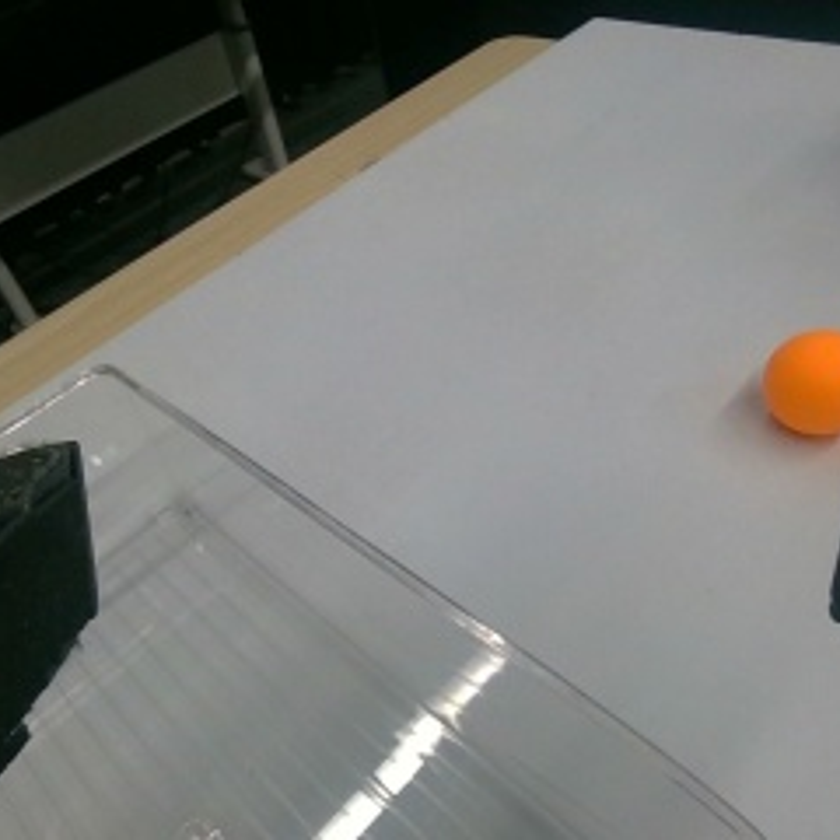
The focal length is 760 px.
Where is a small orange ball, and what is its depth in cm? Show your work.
Position in the image: (820, 379)
Opposite edges: (822, 330), (822, 432)
Size in pixels = 432 - 330 = 102 px
Physical size ≈ 3.9 cm
Distance from the camera = focal length · physical size / size in pixels = 760 · 3.9 / 102 = 29.1 cm
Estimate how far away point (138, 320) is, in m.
0.439
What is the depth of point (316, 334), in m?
0.403
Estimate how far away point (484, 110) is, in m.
0.554
